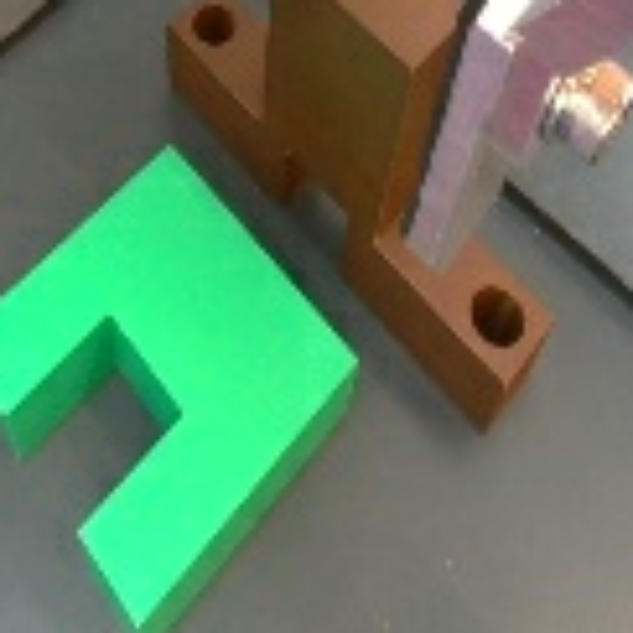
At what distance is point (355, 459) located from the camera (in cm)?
30.8

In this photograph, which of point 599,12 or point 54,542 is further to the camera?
point 54,542

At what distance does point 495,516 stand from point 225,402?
0.10 meters

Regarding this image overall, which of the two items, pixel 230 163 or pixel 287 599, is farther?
pixel 230 163

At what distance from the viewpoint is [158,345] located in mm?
282

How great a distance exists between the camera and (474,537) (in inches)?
11.90

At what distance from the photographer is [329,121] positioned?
292 millimetres

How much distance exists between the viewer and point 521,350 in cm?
29.8

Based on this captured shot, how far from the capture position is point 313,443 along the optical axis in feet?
0.99

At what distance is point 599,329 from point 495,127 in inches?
9.32

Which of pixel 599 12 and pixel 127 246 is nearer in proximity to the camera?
pixel 599 12

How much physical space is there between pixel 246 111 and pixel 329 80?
0.06 metres

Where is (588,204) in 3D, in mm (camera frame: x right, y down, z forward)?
(110, -35, 347)

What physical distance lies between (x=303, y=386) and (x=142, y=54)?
0.16 metres

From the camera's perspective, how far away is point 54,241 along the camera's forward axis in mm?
327

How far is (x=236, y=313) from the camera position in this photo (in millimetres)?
290

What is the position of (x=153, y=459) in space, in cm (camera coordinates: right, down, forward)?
(-5.4, 3.5, 26.6)

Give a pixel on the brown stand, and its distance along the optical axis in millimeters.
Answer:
(355, 137), 285 millimeters
